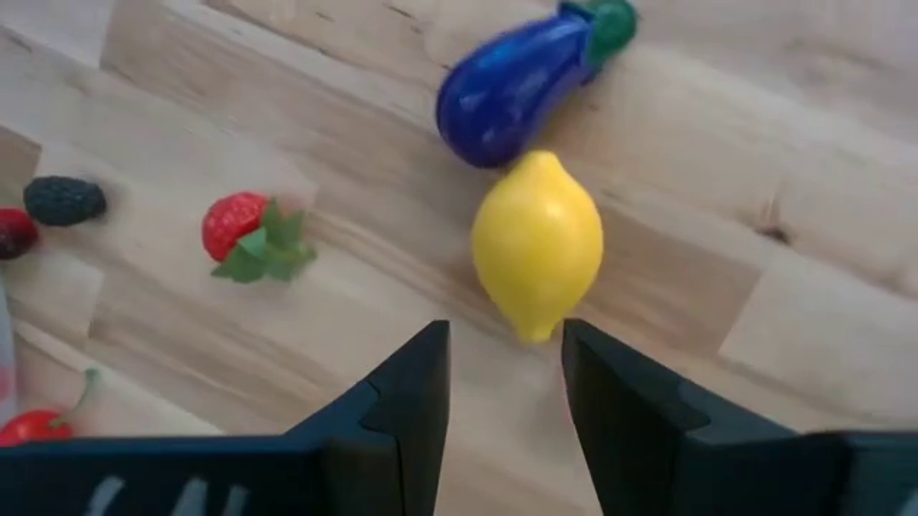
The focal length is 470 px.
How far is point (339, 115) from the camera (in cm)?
18.9
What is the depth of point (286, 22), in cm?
18.8
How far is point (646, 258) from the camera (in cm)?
17.4
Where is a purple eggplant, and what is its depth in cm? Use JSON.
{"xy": [517, 89], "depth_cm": 15.0}
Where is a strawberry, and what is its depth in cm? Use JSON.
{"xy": [251, 230], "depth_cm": 17.6}
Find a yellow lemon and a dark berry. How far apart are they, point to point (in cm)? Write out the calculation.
Yellow lemon: at (538, 265), depth ≈ 14.7 cm
Dark berry: at (65, 198), depth ≈ 20.0 cm
Difference across the image ≈ 19.9 cm
Depth difference = 20.0 − 14.7 = 5.3 cm
Total distance = √(difference across the image² + depth difference²) = √(19.9² + 5.3²) = 20.6 cm
